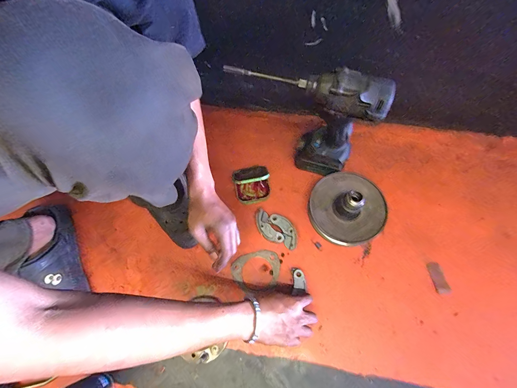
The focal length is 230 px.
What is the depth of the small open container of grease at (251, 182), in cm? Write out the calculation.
Edge pixels: (231, 176), (269, 176)
True size parallel to the image plane ≈ 8.7 cm
Size in pixels = 269 - 231 = 38 px
Depth = focal length · true size / size in pixels = 230 · 8.7 / 38 = 52.7 cm
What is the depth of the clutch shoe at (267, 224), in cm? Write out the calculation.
Edge pixels: (257, 210), (281, 243)
True size parallel to the image plane ≈ 9.1 cm
Size in pixels = √((281 - 257)² + (243 - 210)²) = 41 px
Depth = focal length · true size / size in pixels = 230 · 9.1 / 41 = 51.0 cm
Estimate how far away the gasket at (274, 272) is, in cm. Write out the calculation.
Edge pixels: (232, 277), (280, 263)
True size parallel to the image plane ≈ 10.6 cm
Size in pixels = √((280 - 232)² + (277 - 263)²) = 50 px
Depth = focal length · true size / size in pixels = 230 · 10.6 / 50 = 48.8 cm
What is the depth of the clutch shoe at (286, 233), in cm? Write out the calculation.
Edge pixels: (275, 213), (295, 248)
True size parallel to the image plane ≈ 8.9 cm
Size in pixels = √((295 - 275)² + (248 - 213)²) = 40 px
Depth = focal length · true size / size in pixels = 230 · 8.9 / 40 = 51.2 cm
